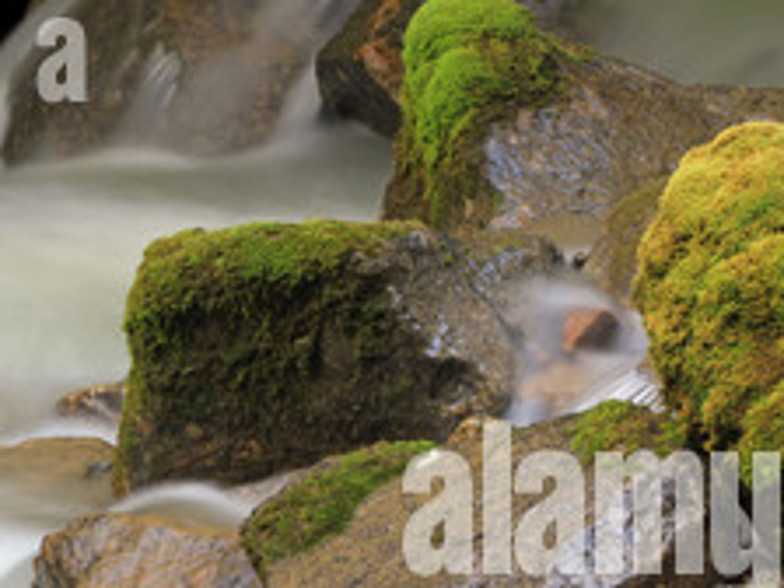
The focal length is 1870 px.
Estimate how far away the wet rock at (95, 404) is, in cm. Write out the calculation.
Edges: (57, 401), (124, 401)
True size ≈ 33.1 cm
Size in pixels = 124 − 57 = 67 px
Distance = focal length × true size ÷ size in pixels = 1870 × 33.1 ÷ 67 = 923.8 cm
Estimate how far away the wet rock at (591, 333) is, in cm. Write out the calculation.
Edges: (562, 329), (620, 329)
True size ≈ 23.8 cm
Size in pixels = 620 − 562 = 58 px
Distance = focal length × true size ÷ size in pixels = 1870 × 23.8 ÷ 58 = 767.3 cm
